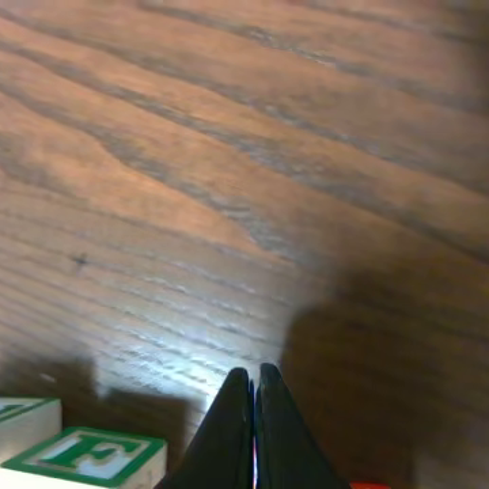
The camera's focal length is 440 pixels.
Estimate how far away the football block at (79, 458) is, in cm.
10.3
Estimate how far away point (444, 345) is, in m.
0.107
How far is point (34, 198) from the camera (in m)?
0.135
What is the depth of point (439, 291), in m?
0.108
